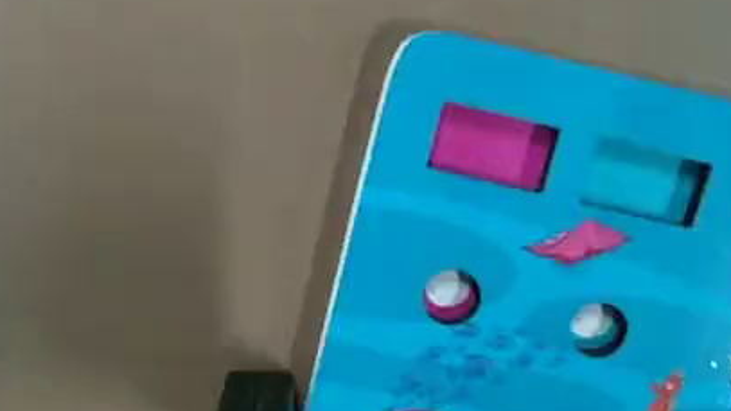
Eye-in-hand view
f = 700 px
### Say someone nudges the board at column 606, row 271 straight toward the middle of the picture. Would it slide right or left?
left

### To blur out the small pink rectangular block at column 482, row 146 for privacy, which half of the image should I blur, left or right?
right

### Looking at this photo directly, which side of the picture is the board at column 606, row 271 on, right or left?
right

